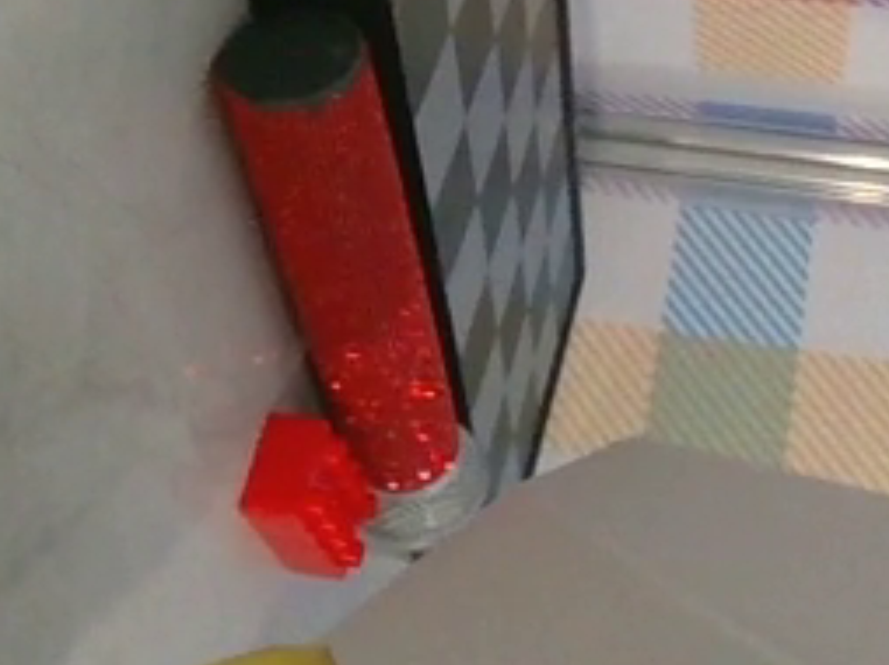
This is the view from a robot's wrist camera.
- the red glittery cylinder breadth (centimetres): 3.9
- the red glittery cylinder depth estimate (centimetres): 34.4
